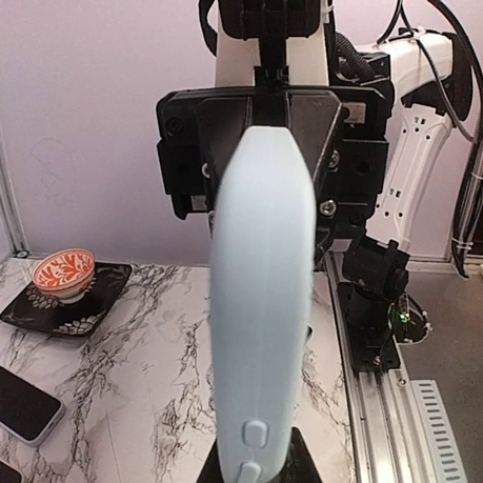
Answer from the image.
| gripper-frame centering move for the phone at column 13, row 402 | Left by 0.313 metres, down by 0.230 metres. |
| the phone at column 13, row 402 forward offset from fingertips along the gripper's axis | 0.187 metres. |
